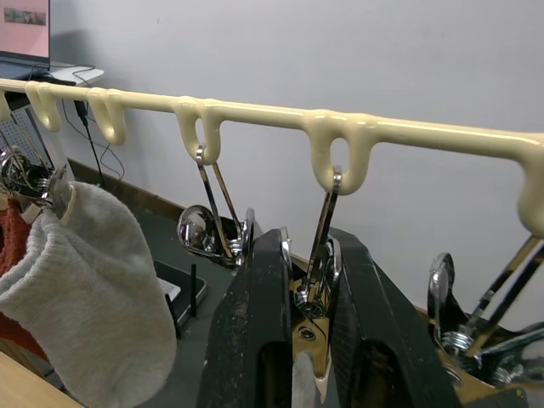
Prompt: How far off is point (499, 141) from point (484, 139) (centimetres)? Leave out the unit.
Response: 0.3

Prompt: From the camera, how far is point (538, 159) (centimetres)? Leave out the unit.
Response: 6.9

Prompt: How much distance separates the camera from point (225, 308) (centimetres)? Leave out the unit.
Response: 6.7

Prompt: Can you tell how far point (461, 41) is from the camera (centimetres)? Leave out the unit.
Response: 62.5

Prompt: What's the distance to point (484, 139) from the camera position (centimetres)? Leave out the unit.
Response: 7.1

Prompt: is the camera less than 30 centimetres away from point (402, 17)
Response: no

